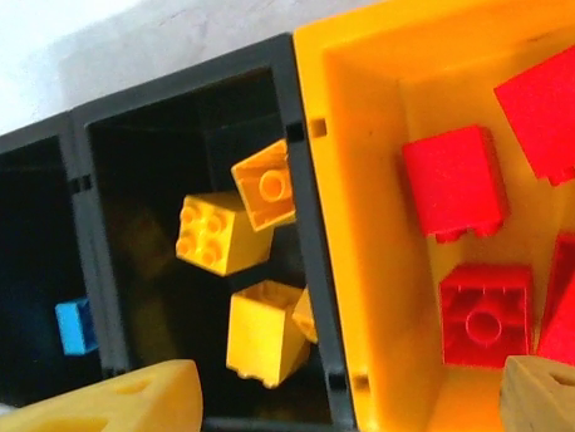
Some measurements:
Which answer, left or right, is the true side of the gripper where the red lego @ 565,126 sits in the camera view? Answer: Right
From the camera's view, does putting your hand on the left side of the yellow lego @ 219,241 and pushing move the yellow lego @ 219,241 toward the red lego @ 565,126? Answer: Yes
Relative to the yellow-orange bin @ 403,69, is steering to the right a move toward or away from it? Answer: Toward
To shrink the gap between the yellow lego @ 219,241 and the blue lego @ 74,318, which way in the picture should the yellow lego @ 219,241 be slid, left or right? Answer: Left
